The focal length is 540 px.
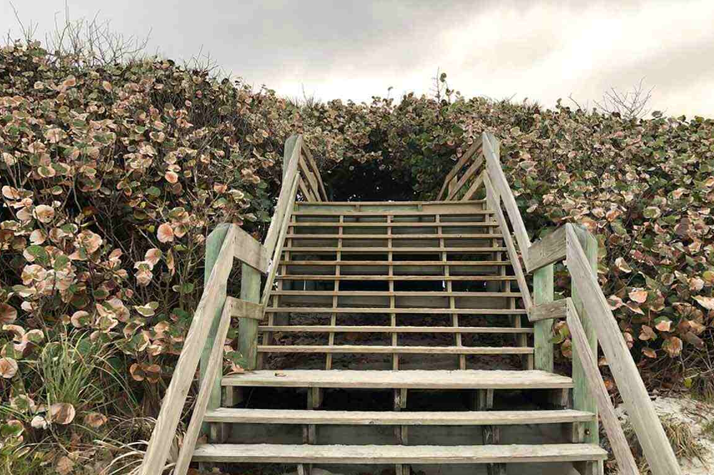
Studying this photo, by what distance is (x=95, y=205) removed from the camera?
4.62 meters

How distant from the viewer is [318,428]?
3197 millimetres

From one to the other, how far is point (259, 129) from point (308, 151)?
69 centimetres

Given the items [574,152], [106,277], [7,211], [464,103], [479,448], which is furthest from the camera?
[464,103]

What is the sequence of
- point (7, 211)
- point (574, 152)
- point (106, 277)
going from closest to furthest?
point (106, 277)
point (7, 211)
point (574, 152)

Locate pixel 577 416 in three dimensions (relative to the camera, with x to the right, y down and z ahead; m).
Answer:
(1.27, 1.03, 3.03)

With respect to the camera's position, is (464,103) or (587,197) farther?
(464,103)

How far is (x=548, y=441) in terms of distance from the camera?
318 cm

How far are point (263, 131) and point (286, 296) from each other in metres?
2.69

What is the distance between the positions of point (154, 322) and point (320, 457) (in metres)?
1.78

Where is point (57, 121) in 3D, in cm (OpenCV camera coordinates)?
(-282, -109, 518)

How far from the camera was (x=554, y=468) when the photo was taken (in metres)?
3.07

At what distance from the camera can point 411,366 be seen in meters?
4.45

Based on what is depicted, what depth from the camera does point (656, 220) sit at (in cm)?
505

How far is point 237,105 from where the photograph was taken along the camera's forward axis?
6.99 m

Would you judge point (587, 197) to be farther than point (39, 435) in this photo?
Yes

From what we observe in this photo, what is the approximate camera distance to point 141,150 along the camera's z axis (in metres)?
4.73

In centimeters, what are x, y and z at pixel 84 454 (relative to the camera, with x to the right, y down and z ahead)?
(-149, 119, 297)

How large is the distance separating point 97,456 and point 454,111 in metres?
7.16

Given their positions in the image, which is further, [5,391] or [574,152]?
[574,152]

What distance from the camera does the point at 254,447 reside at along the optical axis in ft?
9.69

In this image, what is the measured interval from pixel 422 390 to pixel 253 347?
50.7 inches

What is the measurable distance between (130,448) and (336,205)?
3750 millimetres
